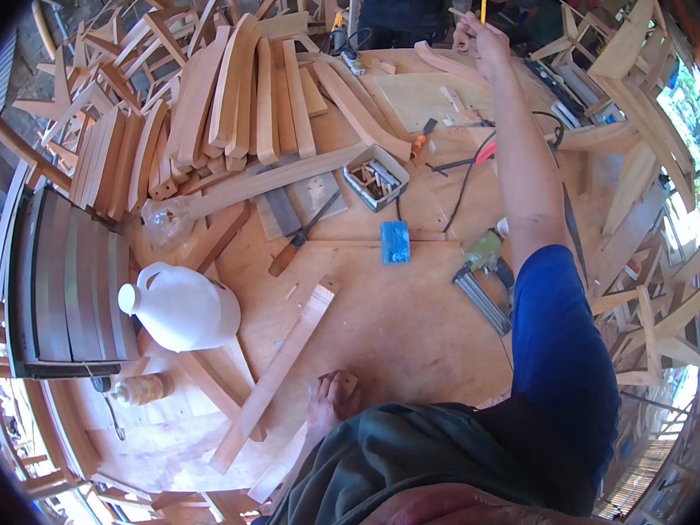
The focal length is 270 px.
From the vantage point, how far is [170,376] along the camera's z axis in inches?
19.40

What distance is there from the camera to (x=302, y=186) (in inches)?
25.23

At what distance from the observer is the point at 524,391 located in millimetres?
203

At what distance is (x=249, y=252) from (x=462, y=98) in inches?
32.01

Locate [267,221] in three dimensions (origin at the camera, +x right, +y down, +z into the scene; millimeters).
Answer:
(-198, -97, 614)

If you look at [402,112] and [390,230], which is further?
[402,112]

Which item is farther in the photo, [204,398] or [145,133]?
[145,133]

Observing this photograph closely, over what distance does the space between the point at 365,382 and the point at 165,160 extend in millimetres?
792

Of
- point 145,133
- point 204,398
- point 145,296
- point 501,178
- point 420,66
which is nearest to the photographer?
point 145,296

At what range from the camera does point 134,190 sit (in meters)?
0.54

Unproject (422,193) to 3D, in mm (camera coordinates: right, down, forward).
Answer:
(186, -177, 656)

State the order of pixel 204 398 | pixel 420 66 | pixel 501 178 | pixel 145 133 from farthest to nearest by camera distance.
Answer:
pixel 420 66, pixel 145 133, pixel 204 398, pixel 501 178

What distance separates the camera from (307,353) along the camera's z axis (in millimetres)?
583

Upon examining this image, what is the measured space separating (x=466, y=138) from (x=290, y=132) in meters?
0.51

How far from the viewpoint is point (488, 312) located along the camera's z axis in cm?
56.1

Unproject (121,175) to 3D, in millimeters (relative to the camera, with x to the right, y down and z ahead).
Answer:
(-669, -241, 538)

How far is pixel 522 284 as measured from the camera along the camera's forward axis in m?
0.26

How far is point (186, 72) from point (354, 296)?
84.4cm

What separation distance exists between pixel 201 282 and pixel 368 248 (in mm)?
368

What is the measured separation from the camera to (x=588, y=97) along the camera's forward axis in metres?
0.77

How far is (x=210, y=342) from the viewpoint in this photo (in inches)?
16.75

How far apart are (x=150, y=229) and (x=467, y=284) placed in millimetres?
787

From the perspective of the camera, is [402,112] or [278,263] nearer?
[278,263]
